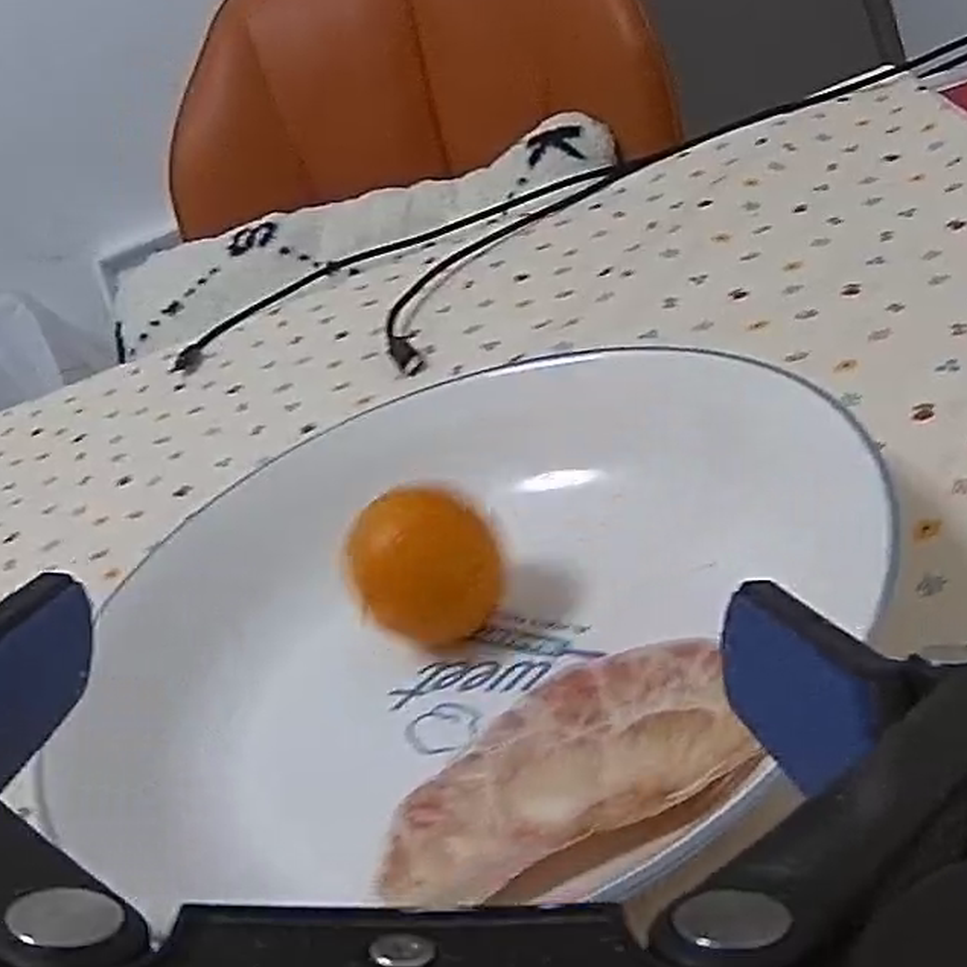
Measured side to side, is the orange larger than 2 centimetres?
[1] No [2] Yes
[2] Yes

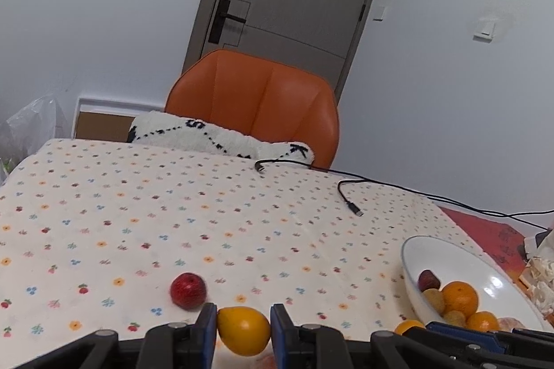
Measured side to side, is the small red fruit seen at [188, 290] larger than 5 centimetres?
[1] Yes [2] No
[2] No

